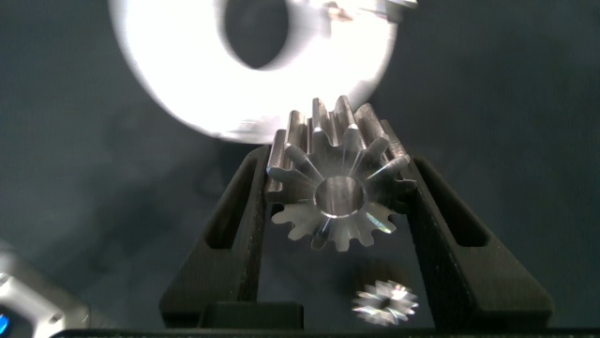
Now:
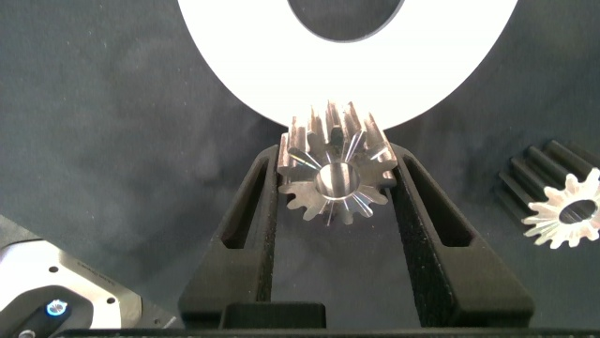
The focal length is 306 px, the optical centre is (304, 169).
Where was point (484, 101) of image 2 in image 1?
hidden
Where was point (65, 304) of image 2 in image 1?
[7, 321]
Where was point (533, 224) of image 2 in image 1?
hidden
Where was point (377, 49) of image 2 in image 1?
[289, 76]
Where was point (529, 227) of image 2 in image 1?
hidden
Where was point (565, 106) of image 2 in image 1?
[441, 128]
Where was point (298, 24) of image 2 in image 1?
[229, 56]
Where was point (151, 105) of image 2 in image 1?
[112, 115]
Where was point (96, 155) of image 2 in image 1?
[59, 156]
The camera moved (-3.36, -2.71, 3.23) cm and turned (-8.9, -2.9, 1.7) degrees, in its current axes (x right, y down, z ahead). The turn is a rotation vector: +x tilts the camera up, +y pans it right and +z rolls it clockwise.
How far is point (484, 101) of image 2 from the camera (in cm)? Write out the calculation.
Same point in image 1: hidden, so can't triangulate
Depth: about 14.8 cm
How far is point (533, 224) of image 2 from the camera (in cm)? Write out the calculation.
Same point in image 1: hidden, so can't triangulate
Depth: about 15.3 cm
